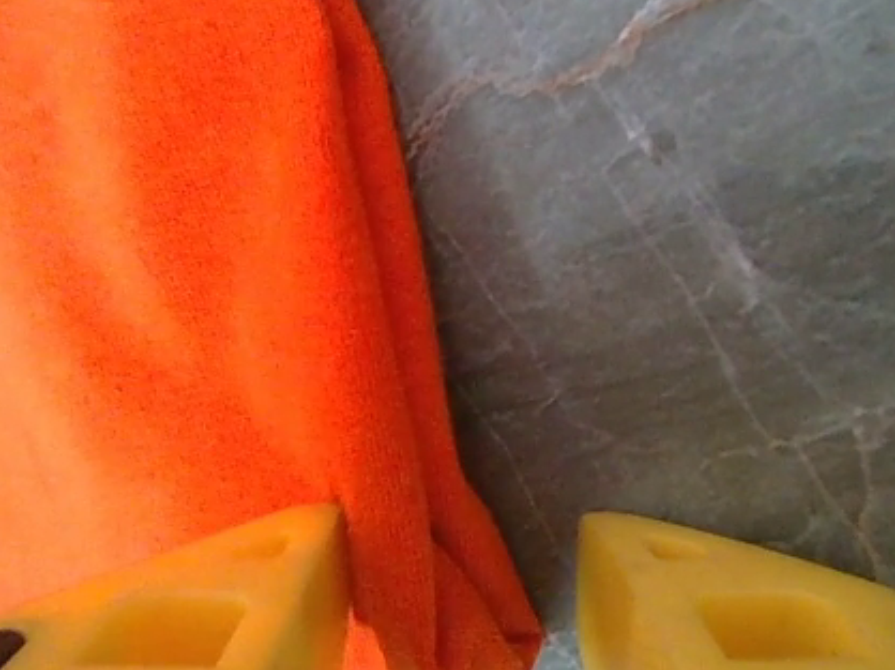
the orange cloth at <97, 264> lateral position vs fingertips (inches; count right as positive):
-1.9
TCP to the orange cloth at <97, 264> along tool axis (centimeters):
2.5
